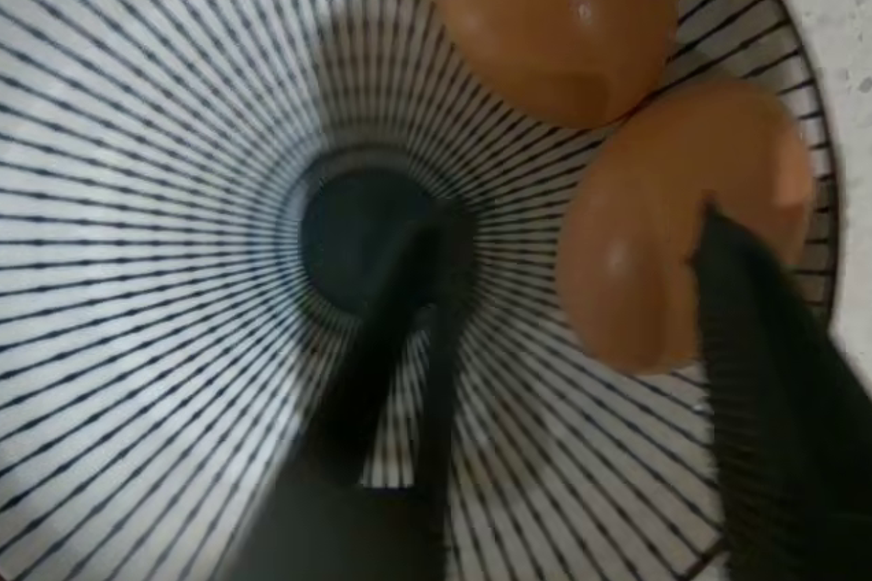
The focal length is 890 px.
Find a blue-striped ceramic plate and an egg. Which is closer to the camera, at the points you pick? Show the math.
Blue-striped ceramic plate: pixel (156, 51), depth ≈ 17.3 cm
Egg: pixel (613, 270), depth ≈ 14.6 cm
Compare the depths: 14.6 < 17.3
Closer: egg
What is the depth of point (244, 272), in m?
0.18
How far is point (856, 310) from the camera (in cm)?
20.2
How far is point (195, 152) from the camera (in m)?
0.18
